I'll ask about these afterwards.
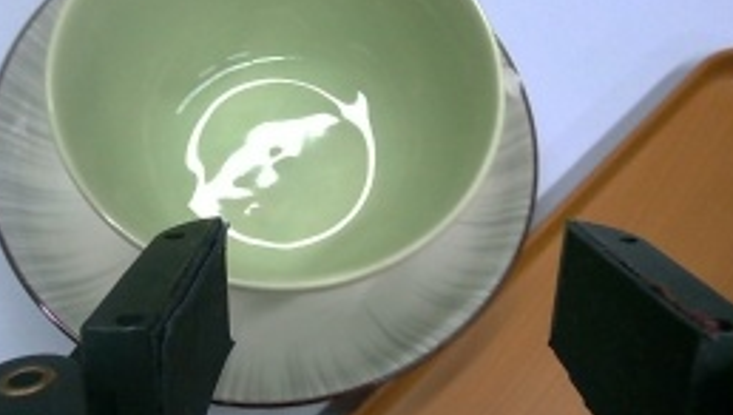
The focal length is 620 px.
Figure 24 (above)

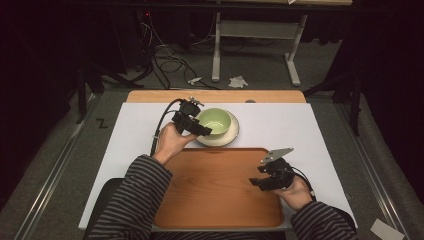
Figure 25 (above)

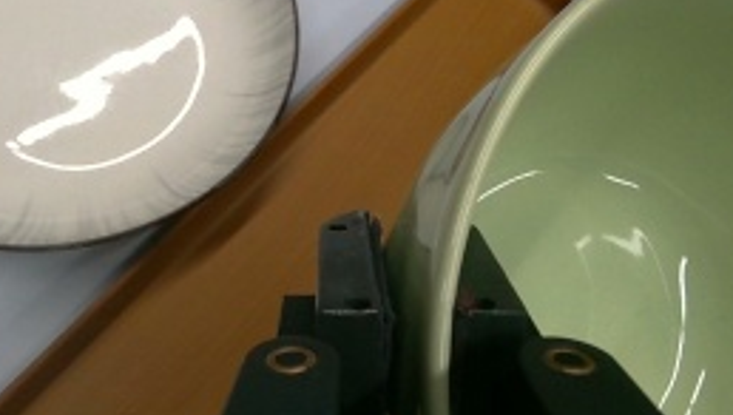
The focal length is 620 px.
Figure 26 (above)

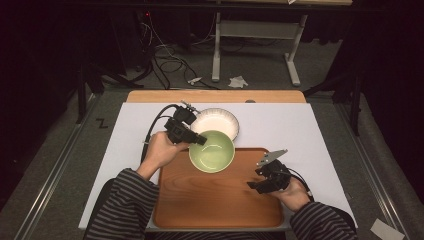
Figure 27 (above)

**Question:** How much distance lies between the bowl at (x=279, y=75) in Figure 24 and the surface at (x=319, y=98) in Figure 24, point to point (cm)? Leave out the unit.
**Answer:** 2.0

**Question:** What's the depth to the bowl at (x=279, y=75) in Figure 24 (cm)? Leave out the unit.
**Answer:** 27.1

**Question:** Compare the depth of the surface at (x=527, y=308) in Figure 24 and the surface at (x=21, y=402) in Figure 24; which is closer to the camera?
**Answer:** surface at (x=21, y=402) in Figure 24

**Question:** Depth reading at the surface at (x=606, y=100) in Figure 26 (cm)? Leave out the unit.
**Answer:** 17.1

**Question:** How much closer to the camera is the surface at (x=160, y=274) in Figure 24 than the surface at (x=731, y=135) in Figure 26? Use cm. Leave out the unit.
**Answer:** 9.8

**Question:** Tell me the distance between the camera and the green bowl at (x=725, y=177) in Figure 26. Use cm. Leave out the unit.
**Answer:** 18.4

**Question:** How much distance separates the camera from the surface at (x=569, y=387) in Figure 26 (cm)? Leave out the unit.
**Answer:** 6.9

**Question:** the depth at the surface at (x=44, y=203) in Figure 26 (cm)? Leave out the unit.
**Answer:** 24.4

